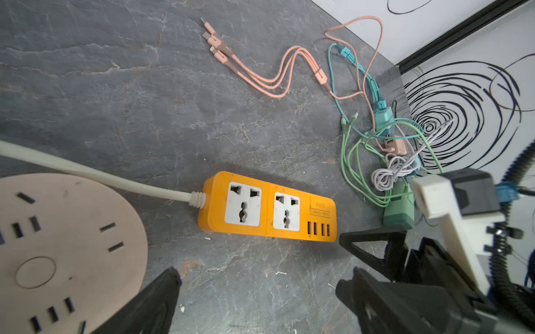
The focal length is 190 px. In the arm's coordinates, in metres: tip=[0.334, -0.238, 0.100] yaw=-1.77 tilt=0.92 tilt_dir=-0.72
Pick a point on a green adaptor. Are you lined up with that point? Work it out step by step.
Green adaptor: at (398, 211)
Where the gripper would land if lowered vertically: (206, 256)
Error right in the picture ≈ 0.320 m
Error up in the picture ≈ 0.050 m
Picture right, in the arm's axes = (cos(yaw), sin(yaw)) = (cos(-1.77), sin(-1.77)) = (-0.198, -0.980)
Picture up, in the arm's axes = (-sin(yaw), cos(yaw)) = (0.980, -0.198)
Move = error right × picture right + error up × picture up = 0.320 × (-0.198, -0.980) + 0.050 × (0.980, -0.198) = (-0.014, -0.324) m
New position = tip + move = (0.334, -0.238) + (-0.014, -0.324) = (0.320, -0.562) m
Length of the move = √((-0.014)² + (-0.324)²) = 0.324 m
Lined up (within 0.02 m)? 0.324 ≥ 0.02, so no
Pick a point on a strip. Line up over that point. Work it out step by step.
Strip: at (266, 211)
Where the gripper would land if lowered vertically: (206, 256)
Error right in the picture ≈ 0.045 m
Error up in the picture ≈ 0.039 m
Picture right, in the arm's axes = (cos(yaw), sin(yaw)) = (cos(-1.77), sin(-1.77)) = (-0.198, -0.980)
Picture up, in the arm's axes = (-sin(yaw), cos(yaw)) = (0.980, -0.198)
Move = error right × picture right + error up × picture up = 0.045 × (-0.198, -0.980) + 0.039 × (0.980, -0.198) = (0.029, -0.052) m
New position = tip + move = (0.334, -0.238) + (0.029, -0.052) = (0.363, -0.290) m
Length of the move = √(0.029² + (-0.052)²) = 0.060 m
Lined up before moving (within 0.02 m)? 0.060 ≥ 0.02, so no
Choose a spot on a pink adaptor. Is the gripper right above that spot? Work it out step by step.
Pink adaptor: at (393, 146)
Where the gripper would land if lowered vertically: (206, 256)
Error right in the picture ≈ 0.381 m
Error up in the picture ≈ 0.181 m
Picture right, in the arm's axes = (cos(yaw), sin(yaw)) = (cos(-1.77), sin(-1.77)) = (-0.198, -0.980)
Picture up, in the arm's axes = (-sin(yaw), cos(yaw)) = (0.980, -0.198)
Move = error right × picture right + error up × picture up = 0.381 × (-0.198, -0.980) + 0.181 × (0.980, -0.198) = (0.102, -0.409) m
New position = tip + move = (0.334, -0.238) + (0.102, -0.409) = (0.436, -0.647) m
Length of the move = √(0.102² + (-0.409)²) = 0.422 m
Lined up (within 0.02 m)? 0.422 ≥ 0.02, so no
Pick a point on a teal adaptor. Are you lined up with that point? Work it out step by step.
Teal adaptor: at (383, 114)
Where the gripper would land if lowered vertically: (206, 256)
Error right in the picture ≈ 0.329 m
Error up in the picture ≈ 0.231 m
Picture right, in the arm's axes = (cos(yaw), sin(yaw)) = (cos(-1.77), sin(-1.77)) = (-0.198, -0.980)
Picture up, in the arm's axes = (-sin(yaw), cos(yaw)) = (0.980, -0.198)
Move = error right × picture right + error up × picture up = 0.329 × (-0.198, -0.980) + 0.231 × (0.980, -0.198) = (0.161, -0.368) m
New position = tip + move = (0.334, -0.238) + (0.161, -0.368) = (0.495, -0.606) m
Length of the move = √(0.161² + (-0.368)²) = 0.402 m
Lined up (within 0.02 m)? 0.402 ≥ 0.02, so no
